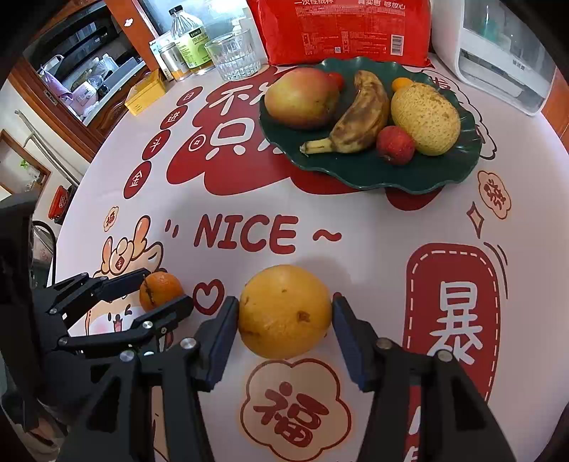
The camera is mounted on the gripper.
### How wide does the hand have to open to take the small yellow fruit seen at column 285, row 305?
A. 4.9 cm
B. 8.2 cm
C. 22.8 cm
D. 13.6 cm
A

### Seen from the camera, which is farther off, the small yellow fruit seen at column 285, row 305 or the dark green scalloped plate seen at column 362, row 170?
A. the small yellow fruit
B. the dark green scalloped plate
B

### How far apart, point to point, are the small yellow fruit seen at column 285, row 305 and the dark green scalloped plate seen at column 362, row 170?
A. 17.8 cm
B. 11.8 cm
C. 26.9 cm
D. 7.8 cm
B

